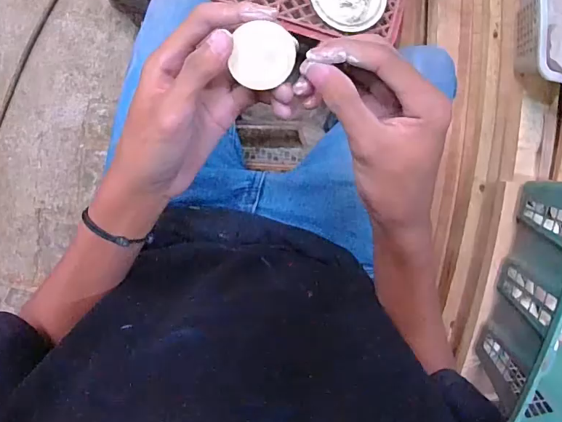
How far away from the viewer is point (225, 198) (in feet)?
1.625

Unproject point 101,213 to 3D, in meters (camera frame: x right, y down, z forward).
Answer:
(-0.117, 0.004, 0.279)

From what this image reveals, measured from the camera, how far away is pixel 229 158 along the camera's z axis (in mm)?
524

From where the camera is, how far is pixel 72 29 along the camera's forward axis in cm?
91.2

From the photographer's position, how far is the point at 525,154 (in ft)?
2.338

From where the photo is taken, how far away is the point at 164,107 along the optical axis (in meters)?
0.232

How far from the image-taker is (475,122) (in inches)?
33.28

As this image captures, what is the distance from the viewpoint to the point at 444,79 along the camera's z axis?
0.543 metres

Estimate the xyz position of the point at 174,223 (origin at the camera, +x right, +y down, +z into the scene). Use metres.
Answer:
(-0.110, 0.014, 0.458)

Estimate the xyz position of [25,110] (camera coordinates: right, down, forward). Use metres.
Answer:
(-0.626, -0.229, 0.957)

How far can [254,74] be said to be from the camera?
242mm

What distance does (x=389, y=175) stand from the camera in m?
0.244
